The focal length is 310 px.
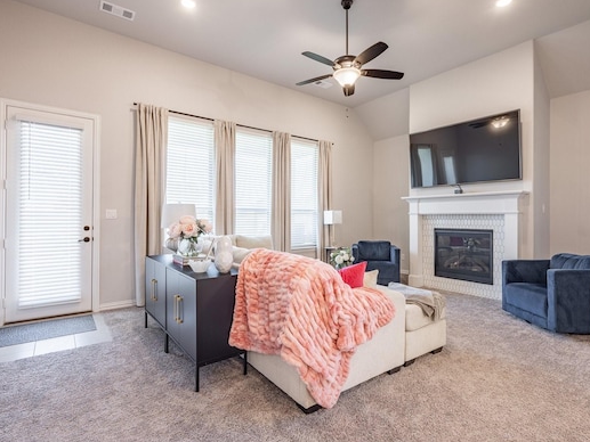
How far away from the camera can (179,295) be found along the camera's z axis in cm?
250

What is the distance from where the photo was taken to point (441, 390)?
2.24 metres

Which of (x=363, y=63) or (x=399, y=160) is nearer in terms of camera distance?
(x=363, y=63)

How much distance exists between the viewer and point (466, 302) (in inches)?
173

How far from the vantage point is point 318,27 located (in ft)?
12.8

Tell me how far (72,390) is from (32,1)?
4.12 meters

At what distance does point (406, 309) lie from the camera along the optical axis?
8.37 feet

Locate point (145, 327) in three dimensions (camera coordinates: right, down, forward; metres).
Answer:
(-1.64, 1.17, 3.52)

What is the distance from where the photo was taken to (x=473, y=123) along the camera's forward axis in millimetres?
4677

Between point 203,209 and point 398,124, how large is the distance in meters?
4.27

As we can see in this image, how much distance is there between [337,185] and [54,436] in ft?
18.3

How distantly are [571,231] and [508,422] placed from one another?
419 centimetres

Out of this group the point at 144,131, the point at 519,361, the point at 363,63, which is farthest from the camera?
the point at 144,131

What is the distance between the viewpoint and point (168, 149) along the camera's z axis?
4.52 meters

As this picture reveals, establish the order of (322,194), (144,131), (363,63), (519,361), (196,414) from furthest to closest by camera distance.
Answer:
(322,194), (144,131), (363,63), (519,361), (196,414)

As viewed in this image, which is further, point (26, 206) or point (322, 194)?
point (322, 194)

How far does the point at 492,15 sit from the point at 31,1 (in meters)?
5.31

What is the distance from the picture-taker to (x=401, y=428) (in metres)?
1.84

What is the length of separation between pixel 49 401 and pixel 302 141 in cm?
501

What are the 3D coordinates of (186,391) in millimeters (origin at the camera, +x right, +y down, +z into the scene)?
(-770, 1218, 2279)

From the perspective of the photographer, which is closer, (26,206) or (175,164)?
(26,206)

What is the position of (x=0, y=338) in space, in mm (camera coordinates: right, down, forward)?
(-2943, 1180, 3241)

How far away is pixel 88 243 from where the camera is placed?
399 centimetres
